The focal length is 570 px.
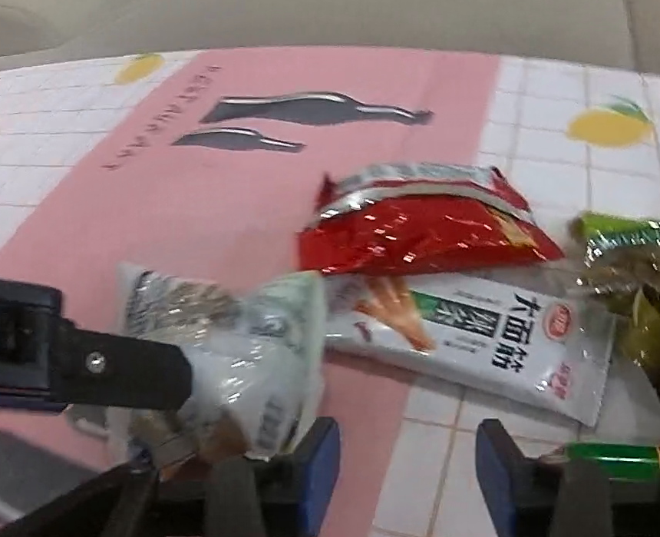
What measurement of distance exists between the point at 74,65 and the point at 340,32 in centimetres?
32.0

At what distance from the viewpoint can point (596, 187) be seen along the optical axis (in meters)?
0.312

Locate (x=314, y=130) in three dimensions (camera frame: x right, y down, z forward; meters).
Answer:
(-0.012, -0.095, 0.393)

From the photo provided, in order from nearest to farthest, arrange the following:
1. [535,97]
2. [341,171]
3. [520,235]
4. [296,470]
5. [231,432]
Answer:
[296,470] → [231,432] → [520,235] → [341,171] → [535,97]

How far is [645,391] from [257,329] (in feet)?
0.528

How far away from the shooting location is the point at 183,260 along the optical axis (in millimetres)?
314

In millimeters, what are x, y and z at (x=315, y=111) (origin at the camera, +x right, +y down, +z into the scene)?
(-12, -115, 414)

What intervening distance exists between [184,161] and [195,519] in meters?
0.336

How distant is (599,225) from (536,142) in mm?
128

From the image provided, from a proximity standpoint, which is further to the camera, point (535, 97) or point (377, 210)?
point (535, 97)

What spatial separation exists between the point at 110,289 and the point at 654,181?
0.327 metres

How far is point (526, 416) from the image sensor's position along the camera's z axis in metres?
0.217

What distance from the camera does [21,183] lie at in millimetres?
417

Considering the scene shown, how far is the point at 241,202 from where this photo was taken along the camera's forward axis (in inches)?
13.58

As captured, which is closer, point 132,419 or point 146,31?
point 132,419

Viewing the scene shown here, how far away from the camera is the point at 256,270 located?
30.0cm

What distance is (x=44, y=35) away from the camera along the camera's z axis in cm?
73.0

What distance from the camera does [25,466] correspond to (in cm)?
23.0

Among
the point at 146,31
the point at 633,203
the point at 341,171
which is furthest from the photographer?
the point at 146,31

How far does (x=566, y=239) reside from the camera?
0.284m

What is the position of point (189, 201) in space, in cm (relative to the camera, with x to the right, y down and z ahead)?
(-8.9, -4.2, 35.4)

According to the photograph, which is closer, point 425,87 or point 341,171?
point 341,171

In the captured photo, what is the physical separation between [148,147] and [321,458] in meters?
0.358
